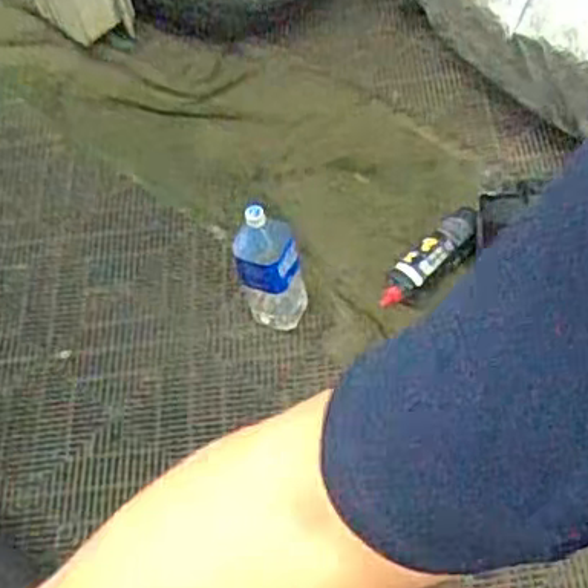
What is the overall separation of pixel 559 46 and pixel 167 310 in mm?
954

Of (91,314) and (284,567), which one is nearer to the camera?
(284,567)

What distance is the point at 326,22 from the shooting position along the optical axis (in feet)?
7.76

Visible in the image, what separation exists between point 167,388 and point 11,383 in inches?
11.14

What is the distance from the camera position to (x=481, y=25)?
5.920 feet

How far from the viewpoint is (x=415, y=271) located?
1.81m

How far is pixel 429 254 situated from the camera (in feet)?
5.92

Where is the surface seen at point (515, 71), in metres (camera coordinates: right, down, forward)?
(0.457, -0.463, 1.826)

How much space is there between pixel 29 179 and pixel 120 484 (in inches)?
30.51

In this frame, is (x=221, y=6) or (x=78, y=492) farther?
(x=221, y=6)

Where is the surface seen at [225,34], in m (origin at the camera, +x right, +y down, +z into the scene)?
(-0.171, -0.671, 2.373)

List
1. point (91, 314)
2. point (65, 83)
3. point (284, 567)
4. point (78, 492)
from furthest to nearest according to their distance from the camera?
point (65, 83), point (91, 314), point (78, 492), point (284, 567)

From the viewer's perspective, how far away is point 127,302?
1.97m

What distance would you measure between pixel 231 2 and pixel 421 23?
48.8 cm

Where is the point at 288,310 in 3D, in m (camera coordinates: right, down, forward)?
(-0.007, 0.030, 1.821)

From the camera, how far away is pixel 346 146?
2.18m

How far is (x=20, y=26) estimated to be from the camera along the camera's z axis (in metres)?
2.53

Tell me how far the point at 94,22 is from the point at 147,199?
20.57 inches

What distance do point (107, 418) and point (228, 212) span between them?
0.55m

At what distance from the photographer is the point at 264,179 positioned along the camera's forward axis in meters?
2.14

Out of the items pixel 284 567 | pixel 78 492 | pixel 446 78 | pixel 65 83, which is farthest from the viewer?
pixel 65 83

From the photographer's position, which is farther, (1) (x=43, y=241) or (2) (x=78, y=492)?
(1) (x=43, y=241)

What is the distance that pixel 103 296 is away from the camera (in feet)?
6.47
